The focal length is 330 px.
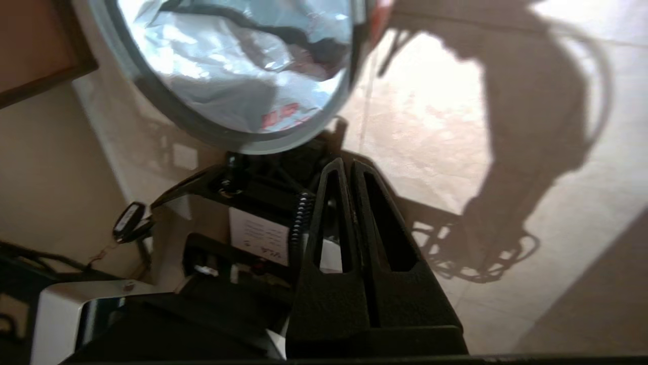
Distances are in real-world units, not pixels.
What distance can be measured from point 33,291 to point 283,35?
0.420 meters

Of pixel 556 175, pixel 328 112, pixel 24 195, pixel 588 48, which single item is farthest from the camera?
pixel 24 195

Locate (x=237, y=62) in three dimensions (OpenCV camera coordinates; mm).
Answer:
(-89, -125, 342)

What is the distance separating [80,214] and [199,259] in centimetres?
55.4

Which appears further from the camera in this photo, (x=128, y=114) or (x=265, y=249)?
(x=128, y=114)

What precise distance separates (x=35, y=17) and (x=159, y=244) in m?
0.463

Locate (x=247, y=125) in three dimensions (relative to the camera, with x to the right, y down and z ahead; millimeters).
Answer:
(-83, -62, 361)

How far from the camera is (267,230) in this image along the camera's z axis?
18.87 inches

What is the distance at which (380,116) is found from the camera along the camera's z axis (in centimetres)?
59.4

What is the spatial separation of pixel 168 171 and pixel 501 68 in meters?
0.798

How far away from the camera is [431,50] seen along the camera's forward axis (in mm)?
503

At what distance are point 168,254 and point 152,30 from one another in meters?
0.440

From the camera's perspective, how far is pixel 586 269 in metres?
0.638

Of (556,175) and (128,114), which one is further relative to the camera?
(128,114)

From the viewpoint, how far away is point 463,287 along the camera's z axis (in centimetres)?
77.6

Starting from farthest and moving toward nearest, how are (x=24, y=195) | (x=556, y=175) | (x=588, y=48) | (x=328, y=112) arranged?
(x=24, y=195) → (x=556, y=175) → (x=588, y=48) → (x=328, y=112)

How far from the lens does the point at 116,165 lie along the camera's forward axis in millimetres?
942

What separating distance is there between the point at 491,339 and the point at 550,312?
0.187m

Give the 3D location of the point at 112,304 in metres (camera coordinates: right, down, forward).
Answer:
(-0.256, 0.150, 0.398)

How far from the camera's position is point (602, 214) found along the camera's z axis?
1.842 ft

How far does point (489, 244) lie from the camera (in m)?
0.681

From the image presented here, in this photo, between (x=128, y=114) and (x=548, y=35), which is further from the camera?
(x=128, y=114)

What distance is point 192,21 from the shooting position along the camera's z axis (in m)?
0.316
